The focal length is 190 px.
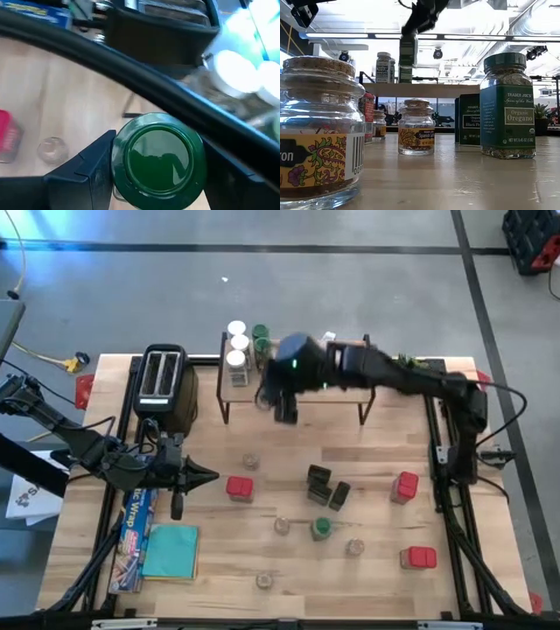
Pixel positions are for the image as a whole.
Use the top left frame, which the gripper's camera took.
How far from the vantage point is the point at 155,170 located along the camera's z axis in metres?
0.08

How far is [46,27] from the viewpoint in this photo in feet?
0.16

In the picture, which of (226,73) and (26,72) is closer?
(226,73)

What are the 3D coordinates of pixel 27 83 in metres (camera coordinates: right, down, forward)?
(-0.230, -0.045, 0.384)

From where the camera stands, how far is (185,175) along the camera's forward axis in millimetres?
81

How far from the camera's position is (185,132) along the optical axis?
8.3cm

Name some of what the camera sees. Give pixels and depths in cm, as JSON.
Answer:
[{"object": "green-lidded spice jar", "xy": [158, 160], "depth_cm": 8.1}]

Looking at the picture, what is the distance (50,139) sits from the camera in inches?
11.81

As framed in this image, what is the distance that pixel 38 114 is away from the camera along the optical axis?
1.192ft

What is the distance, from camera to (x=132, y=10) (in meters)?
0.32

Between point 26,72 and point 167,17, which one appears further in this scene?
point 26,72

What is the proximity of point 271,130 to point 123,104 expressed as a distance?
0.950 ft

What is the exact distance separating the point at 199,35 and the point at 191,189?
13.08 inches

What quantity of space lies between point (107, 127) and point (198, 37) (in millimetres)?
248

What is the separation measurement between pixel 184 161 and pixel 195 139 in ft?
0.03

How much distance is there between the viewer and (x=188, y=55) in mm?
390

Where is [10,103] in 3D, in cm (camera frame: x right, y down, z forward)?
(-24.8, -0.3, 35.8)

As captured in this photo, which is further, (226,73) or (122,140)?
(226,73)
